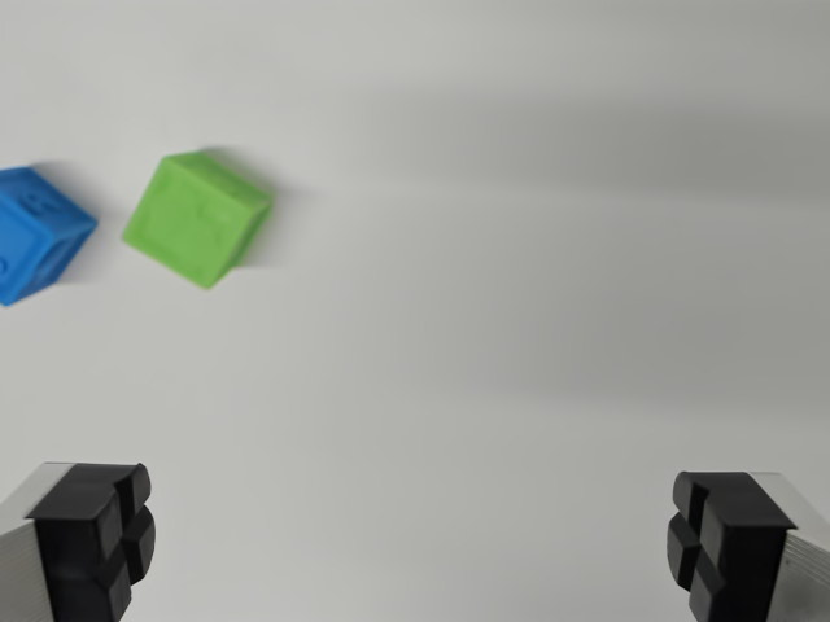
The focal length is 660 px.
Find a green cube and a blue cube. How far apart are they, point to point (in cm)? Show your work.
Green cube: pixel (197, 219), depth ~ 36.5 cm
Blue cube: pixel (44, 230), depth ~ 36.9 cm
Gap across the image ~ 8.6 cm
Depth gap = 36.9 - 36.5 = 0.4 cm
Straight-line distance = sqrt(gap across the image**2 + depth gap**2) = sqrt(8.6**2 + 0.4**2) = 8.6 cm
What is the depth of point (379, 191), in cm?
41.2
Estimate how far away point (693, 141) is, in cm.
40.5
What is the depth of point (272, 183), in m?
0.411
